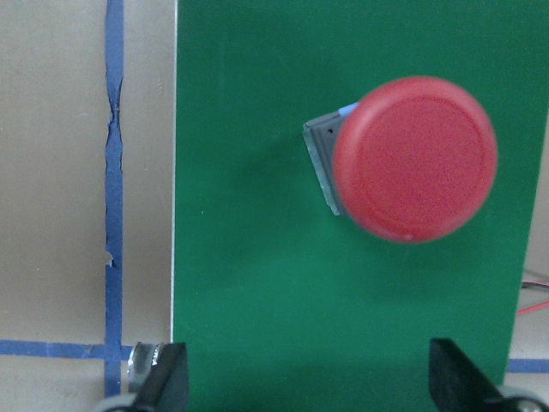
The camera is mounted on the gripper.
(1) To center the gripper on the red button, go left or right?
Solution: right
